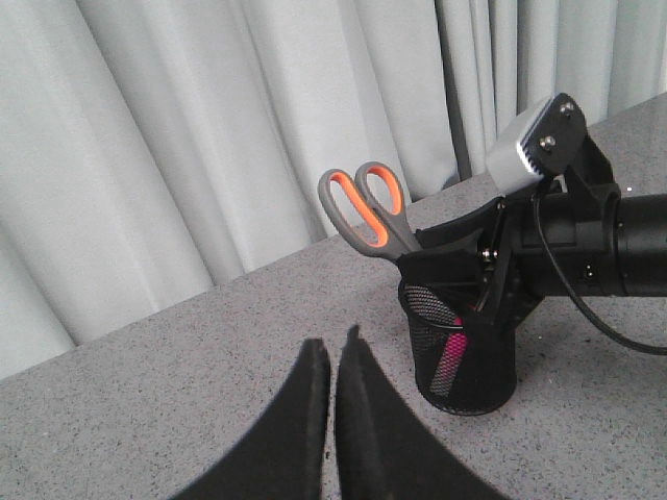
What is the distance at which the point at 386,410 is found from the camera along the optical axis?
8.1 cm

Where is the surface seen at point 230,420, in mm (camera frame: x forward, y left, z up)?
(434, 87, -161)

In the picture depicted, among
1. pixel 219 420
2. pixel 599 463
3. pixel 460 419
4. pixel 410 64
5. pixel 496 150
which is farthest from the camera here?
pixel 410 64

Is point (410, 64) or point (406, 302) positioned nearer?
point (406, 302)

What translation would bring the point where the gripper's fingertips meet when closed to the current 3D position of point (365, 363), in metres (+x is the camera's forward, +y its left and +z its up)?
(-0.019, -0.006, 0.008)

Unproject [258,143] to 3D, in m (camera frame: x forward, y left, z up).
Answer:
(0.552, 0.081, 0.093)

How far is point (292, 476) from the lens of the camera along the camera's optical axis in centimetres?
6.4

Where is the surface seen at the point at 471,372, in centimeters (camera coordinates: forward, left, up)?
(37.8, -10.1, -10.5)

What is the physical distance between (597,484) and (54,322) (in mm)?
510

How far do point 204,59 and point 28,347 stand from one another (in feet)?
1.106

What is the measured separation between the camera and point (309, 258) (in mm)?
613

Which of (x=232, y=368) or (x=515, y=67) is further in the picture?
(x=515, y=67)

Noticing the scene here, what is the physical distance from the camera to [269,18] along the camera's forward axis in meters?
0.521

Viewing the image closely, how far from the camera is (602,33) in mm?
722

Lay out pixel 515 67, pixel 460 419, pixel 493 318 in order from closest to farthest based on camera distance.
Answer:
1. pixel 493 318
2. pixel 460 419
3. pixel 515 67

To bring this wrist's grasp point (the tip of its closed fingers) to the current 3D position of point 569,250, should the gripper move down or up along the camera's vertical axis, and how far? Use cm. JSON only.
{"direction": "up", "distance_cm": 2.2}

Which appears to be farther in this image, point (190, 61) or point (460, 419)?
point (190, 61)

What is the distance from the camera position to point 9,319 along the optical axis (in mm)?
500

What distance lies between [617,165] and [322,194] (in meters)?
0.484

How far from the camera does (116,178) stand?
48.2cm

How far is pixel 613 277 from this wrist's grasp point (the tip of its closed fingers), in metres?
0.204

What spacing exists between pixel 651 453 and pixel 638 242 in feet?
0.604

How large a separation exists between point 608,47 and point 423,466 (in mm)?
815

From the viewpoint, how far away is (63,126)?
0.449m

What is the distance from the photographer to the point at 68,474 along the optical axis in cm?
41.7

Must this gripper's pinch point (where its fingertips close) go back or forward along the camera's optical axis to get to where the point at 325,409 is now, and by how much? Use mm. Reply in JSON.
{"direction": "back", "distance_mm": 33}

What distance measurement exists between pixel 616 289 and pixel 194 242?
0.436 m
